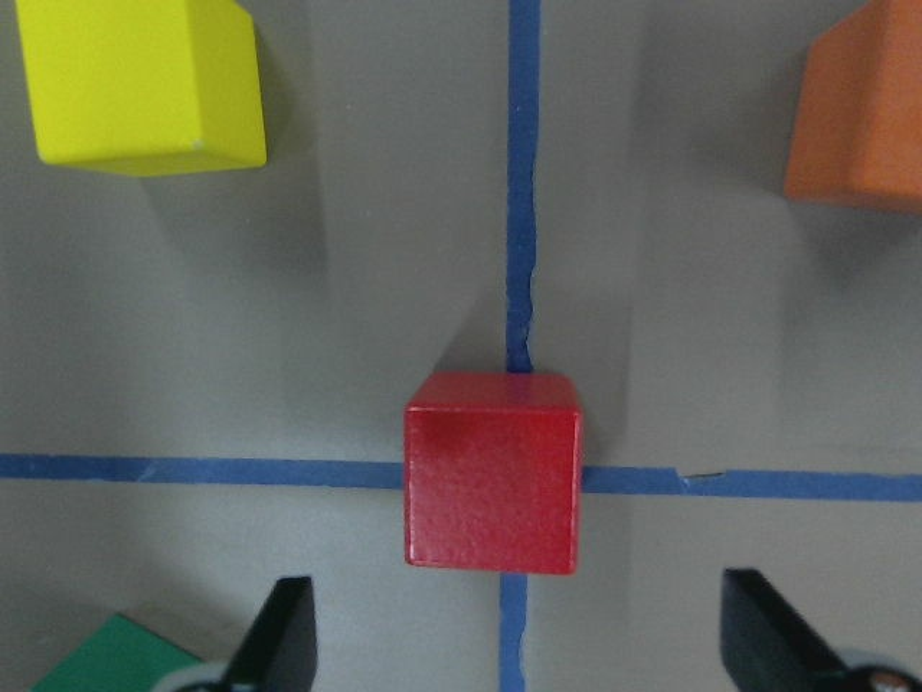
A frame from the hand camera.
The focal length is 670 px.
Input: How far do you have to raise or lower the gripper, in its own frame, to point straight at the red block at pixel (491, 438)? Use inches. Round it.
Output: 1 up
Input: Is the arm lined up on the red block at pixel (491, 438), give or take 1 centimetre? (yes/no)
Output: No.
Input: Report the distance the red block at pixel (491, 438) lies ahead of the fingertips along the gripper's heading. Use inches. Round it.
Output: 1
